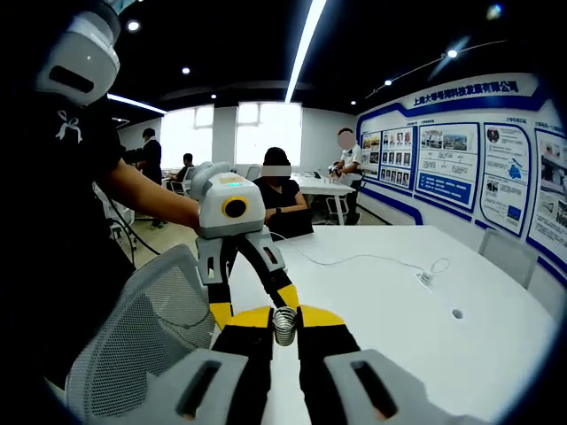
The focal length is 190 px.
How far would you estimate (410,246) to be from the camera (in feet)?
2.272

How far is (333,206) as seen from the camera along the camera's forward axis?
2.506 m

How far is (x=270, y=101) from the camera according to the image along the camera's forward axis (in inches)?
158.81

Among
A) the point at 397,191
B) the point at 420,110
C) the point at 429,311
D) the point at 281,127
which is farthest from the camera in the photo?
the point at 281,127

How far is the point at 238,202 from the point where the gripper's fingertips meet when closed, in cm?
11.1

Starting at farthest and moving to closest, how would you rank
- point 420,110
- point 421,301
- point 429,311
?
point 420,110, point 421,301, point 429,311

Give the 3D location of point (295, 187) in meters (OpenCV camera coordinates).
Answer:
(0.065, -0.234, 1.374)

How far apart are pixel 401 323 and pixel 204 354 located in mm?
433

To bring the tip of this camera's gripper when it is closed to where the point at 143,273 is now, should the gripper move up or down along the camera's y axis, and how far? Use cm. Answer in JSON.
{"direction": "down", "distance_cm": 3.1}

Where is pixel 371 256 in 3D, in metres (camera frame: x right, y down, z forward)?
(0.308, 0.136, 0.620)

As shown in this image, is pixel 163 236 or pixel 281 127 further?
pixel 281 127

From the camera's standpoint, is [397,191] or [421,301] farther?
[397,191]

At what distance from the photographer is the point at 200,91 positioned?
3.232 m

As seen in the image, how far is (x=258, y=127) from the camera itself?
4.222 meters

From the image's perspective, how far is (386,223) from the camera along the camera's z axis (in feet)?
10.729

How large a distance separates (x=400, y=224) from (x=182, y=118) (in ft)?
18.544

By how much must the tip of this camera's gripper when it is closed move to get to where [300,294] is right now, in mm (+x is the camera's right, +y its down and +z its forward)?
(31, 124, 306)

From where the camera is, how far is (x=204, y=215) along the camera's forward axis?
0.599ft

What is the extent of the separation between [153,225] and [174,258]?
318.3 centimetres

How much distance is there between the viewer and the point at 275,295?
0.615 feet

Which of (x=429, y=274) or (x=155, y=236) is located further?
(x=155, y=236)

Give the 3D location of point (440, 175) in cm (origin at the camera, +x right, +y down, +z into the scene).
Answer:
(206.3, -57.7, 181.9)

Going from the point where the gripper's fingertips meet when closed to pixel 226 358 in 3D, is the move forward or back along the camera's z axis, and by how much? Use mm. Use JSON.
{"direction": "back", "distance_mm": 76}

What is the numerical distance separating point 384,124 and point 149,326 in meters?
4.166

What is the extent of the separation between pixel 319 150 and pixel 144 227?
4250 mm

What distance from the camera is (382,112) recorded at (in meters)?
3.056

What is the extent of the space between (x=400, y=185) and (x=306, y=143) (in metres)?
2.568
